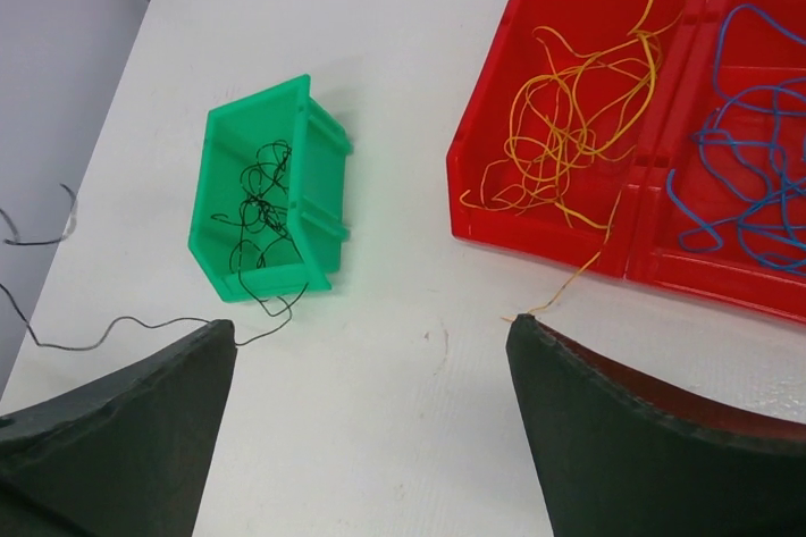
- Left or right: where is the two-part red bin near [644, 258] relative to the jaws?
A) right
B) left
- A) right
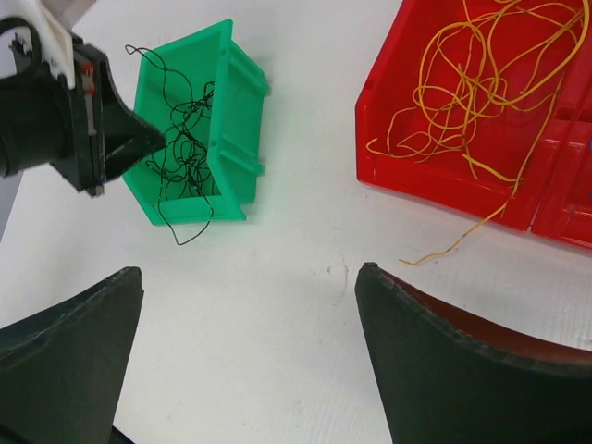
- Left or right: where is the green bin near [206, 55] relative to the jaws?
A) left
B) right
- A) left
